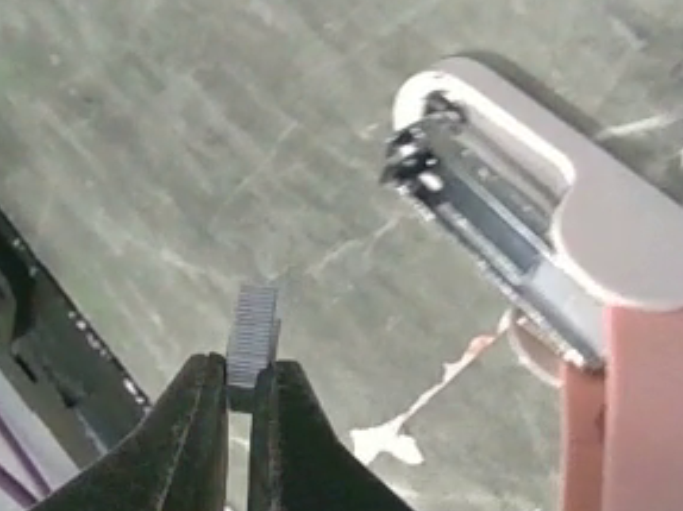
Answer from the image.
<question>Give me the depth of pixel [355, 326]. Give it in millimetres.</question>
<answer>263 mm</answer>
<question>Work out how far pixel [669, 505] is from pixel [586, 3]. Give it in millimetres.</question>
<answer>79 mm</answer>
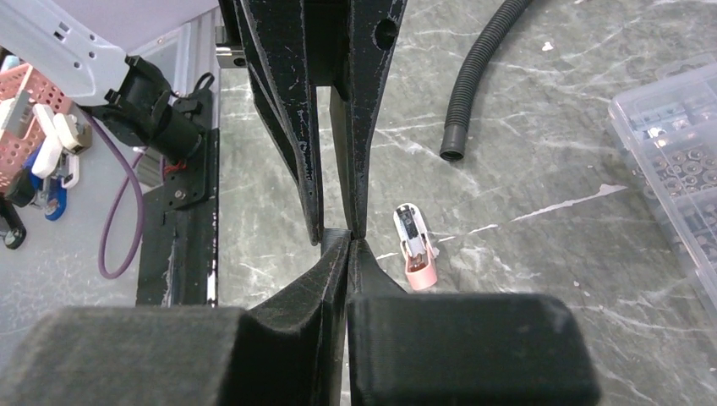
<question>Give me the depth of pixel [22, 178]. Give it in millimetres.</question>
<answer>553 mm</answer>
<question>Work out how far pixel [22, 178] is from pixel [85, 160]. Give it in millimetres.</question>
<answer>87 mm</answer>
